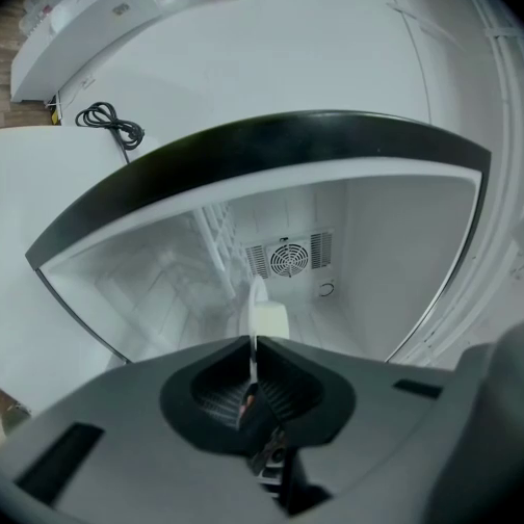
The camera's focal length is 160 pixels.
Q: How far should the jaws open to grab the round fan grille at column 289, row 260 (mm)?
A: 78 millimetres
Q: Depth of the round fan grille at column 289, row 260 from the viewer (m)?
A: 0.320 metres
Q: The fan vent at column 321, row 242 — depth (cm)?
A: 31.2 centimetres
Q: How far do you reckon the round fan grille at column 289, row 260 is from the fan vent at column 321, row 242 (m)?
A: 0.078 metres
